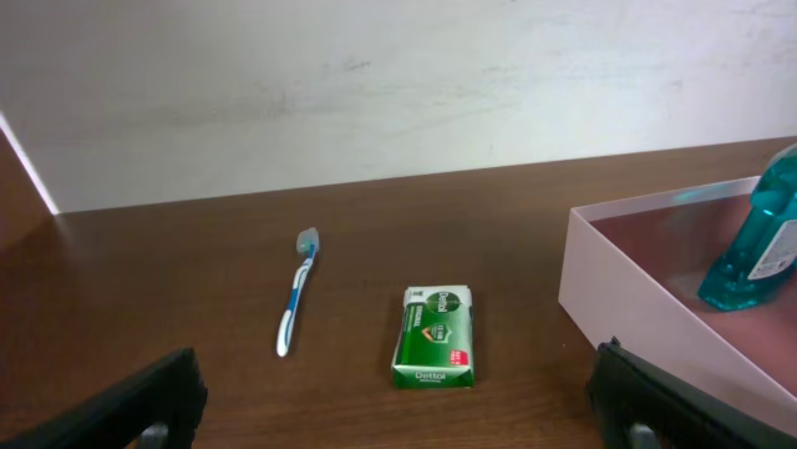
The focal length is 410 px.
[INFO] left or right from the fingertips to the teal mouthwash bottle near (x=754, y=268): right
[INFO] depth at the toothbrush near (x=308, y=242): 46.4 centimeters
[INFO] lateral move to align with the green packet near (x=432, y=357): right: 2.3 centimeters
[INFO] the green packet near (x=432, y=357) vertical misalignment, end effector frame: down: 13.3 centimeters
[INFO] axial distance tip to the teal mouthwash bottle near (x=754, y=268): 18.2 centimeters
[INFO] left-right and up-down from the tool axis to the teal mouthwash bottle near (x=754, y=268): right: 26.3 centimeters / down: 8.7 centimeters
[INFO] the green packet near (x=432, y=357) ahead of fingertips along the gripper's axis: 14.1 centimeters
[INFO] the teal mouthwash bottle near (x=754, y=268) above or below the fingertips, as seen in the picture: above
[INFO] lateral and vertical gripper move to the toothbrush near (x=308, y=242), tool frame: left: 10.5 centimeters / down: 14.9 centimeters
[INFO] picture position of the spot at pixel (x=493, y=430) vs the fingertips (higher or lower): lower
